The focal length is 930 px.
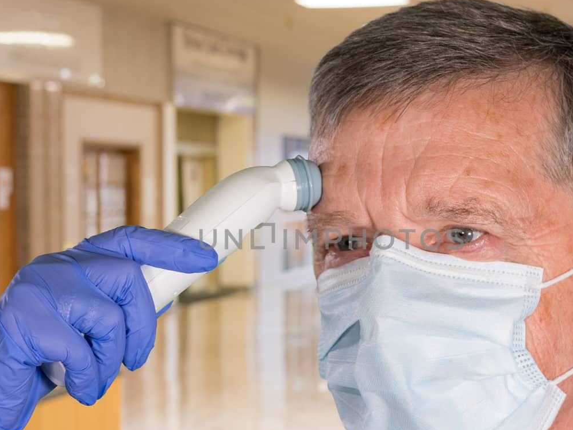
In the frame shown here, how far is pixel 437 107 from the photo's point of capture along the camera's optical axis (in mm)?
1337

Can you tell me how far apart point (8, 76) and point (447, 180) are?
31.1ft

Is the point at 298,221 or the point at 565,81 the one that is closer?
the point at 565,81

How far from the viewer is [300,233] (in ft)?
5.79

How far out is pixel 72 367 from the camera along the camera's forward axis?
112 cm

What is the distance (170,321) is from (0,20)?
4172mm

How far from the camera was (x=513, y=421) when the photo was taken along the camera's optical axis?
4.32ft

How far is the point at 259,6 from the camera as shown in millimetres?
11786

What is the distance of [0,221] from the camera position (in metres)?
10.4

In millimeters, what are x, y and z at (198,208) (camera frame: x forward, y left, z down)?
(1226, 115, -8)

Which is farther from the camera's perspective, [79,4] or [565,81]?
[79,4]

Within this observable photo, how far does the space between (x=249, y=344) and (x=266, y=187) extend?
8.52 metres

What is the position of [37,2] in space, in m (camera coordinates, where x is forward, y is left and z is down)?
(10.36, 2.72, -2.32)

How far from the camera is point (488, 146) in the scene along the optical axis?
51.8 inches

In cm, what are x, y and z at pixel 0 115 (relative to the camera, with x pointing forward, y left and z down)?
(1039, 313, -108)

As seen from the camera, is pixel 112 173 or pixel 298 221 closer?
pixel 112 173

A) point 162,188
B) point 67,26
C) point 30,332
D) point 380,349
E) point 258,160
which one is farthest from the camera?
point 258,160

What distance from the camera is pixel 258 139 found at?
16.0m

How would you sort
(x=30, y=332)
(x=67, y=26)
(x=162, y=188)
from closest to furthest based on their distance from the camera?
(x=30, y=332)
(x=67, y=26)
(x=162, y=188)

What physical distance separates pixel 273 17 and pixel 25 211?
4.33 meters

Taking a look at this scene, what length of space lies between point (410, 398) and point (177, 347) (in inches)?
333

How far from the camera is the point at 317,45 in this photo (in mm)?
15318

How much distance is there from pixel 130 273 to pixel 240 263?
14.6 m
